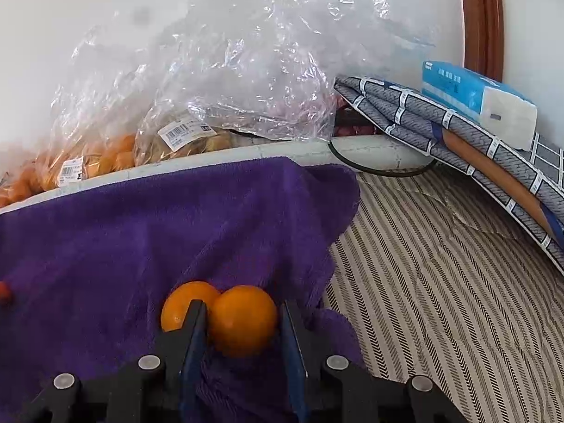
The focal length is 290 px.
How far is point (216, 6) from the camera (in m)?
0.226
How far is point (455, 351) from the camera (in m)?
0.116
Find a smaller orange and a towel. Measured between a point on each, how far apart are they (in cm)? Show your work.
Smaller orange: pixel (174, 310), depth ≈ 13.2 cm
Towel: pixel (92, 263), depth ≈ 20.6 cm
Difference across the image ≈ 8.9 cm
Depth difference = 20.6 − 13.2 = 7.4 cm
Straight-line distance = √(difference across the image² + depth difference²) = √(8.9² + 7.4²) = 11.6 cm
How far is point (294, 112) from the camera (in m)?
0.222
